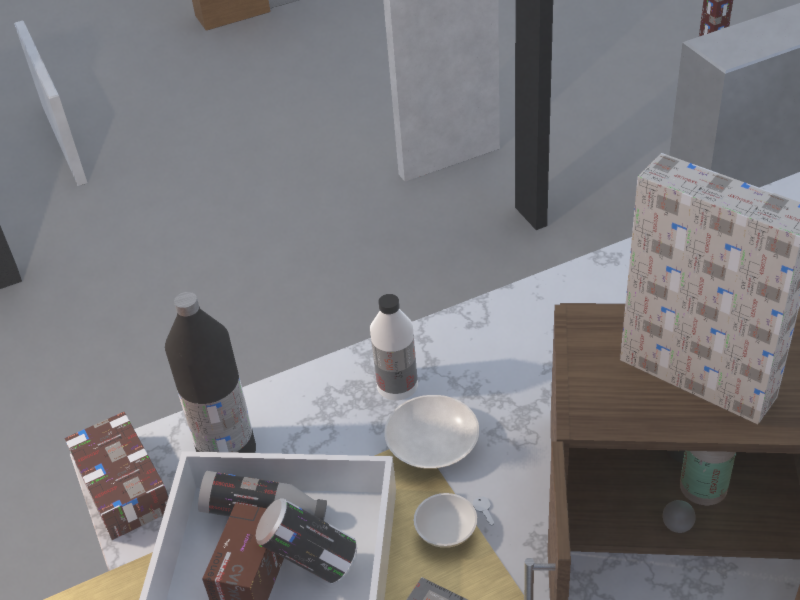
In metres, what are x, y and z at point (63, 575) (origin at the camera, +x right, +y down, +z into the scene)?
(-0.791, 0.647, 2.613)

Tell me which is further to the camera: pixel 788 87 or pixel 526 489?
pixel 788 87

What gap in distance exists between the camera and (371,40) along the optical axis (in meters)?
4.302

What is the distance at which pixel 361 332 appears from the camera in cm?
313.6

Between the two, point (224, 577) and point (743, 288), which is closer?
point (743, 288)

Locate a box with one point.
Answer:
(712, 285)

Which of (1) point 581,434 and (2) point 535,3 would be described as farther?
(2) point 535,3

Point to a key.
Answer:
(483, 508)

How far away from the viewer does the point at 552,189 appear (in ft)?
11.639

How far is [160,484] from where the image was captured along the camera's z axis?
61.21 inches

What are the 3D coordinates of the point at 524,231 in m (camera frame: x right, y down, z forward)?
(0.381, -0.210, 3.407)

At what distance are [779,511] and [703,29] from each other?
181.6 cm

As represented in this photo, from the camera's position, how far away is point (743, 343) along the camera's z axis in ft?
4.177

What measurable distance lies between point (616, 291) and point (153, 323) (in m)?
1.737

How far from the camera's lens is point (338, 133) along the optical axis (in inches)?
151.91

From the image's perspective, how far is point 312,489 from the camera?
1596mm

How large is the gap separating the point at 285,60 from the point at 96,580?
9.888ft

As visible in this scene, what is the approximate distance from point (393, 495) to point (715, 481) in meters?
0.438

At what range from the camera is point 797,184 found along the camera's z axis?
6.673 ft
